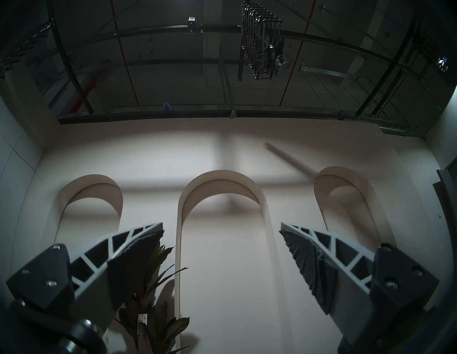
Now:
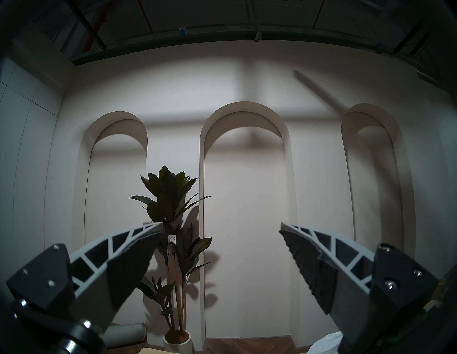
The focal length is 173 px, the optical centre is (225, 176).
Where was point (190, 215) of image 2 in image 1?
[164, 292]
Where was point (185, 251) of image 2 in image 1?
[158, 333]
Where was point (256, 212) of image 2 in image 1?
[239, 285]
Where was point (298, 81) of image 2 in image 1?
[269, 152]
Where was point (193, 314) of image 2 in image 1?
out of view
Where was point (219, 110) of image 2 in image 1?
[198, 178]
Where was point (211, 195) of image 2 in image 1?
[188, 267]
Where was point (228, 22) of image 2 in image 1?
[207, 102]
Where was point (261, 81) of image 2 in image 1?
[236, 152]
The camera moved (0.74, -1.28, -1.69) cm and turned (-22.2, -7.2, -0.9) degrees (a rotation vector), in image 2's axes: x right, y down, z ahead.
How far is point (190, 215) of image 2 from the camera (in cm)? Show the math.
Match in image 1: (164, 292)
Lens distortion: too large to triangulate
Estimated depth ≈ 140.8 cm
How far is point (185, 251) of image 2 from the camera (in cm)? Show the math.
Match in image 1: (158, 333)
Lens distortion: too large to triangulate
Estimated depth ≈ 129.1 cm
